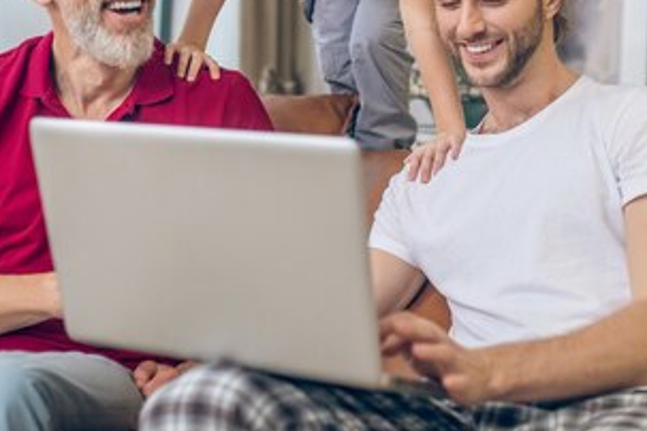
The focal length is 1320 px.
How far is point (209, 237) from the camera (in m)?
1.228
